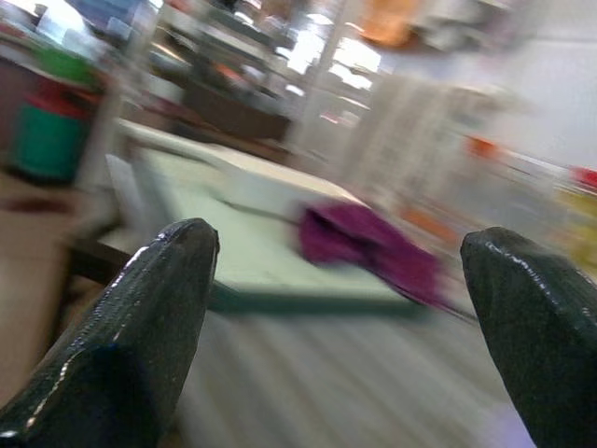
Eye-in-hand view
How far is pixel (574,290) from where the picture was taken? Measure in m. Pixel (574,290) sits about 0.065 m away.
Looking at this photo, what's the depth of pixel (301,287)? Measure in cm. It's 31.5 cm away.
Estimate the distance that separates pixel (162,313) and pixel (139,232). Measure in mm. It's about 306 mm.
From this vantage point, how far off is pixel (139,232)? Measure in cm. Looks like 34.7 cm.
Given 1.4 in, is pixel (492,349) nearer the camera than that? Nope.
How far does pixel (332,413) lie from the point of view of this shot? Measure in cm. Around 22.2 cm.
